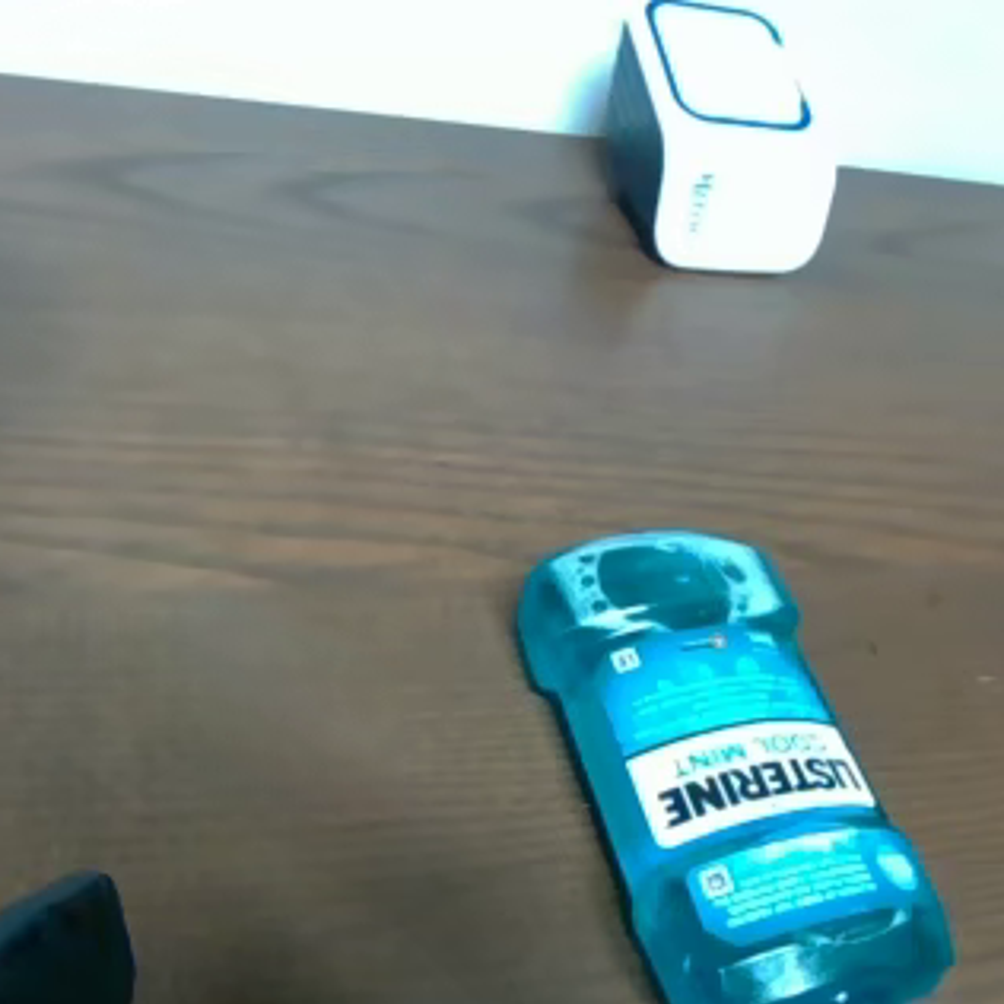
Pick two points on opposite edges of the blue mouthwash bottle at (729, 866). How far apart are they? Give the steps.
Physical size: about 6.3 cm
Edges: (632, 914), (875, 796)
Size in pixels = sqrt((875 - 632)^2 + (914 - 796)^2) = 270 px
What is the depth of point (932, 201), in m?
0.630
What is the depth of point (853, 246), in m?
0.557
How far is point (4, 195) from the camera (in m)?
0.415
